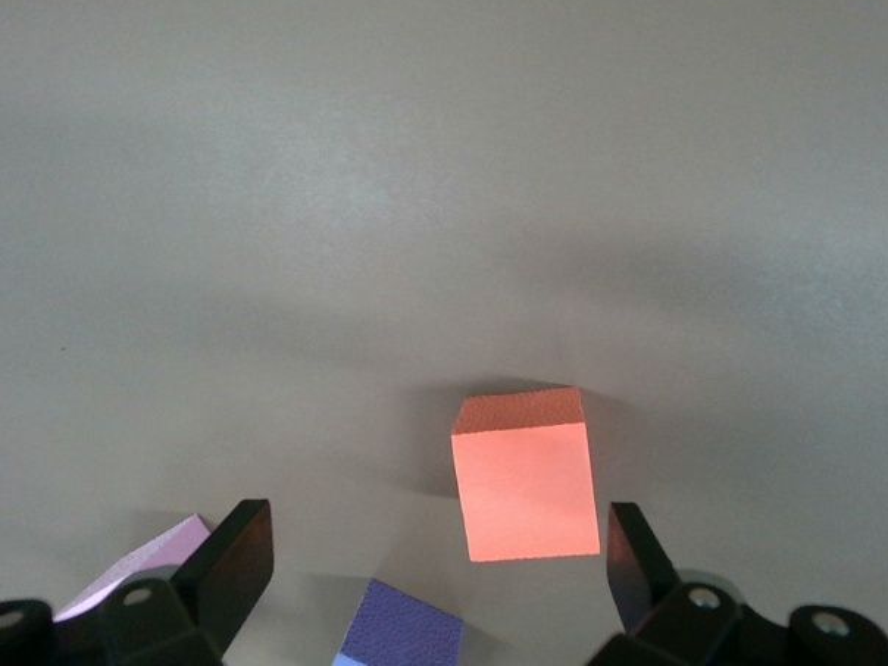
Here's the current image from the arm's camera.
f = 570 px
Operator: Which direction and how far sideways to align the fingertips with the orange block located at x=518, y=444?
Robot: Right: 1 inch.
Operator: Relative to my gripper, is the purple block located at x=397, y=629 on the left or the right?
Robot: Left.
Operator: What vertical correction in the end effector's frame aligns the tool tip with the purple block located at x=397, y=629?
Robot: You'd move 4.6 inches down.
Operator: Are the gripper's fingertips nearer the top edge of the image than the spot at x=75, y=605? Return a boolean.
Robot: True.
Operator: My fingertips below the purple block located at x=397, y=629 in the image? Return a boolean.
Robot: False.
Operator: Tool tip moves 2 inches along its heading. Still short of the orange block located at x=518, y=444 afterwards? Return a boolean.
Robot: True
